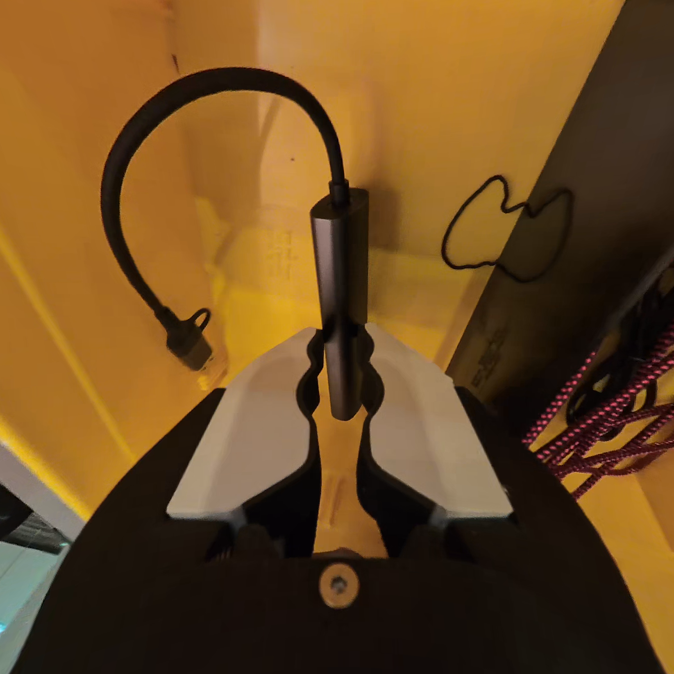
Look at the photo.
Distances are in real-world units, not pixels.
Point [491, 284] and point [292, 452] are 10.9cm apart.
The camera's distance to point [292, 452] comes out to 7.3cm.
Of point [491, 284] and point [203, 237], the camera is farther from point [203, 237].
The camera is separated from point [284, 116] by 12.4cm.
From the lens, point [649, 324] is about 12.7cm away.
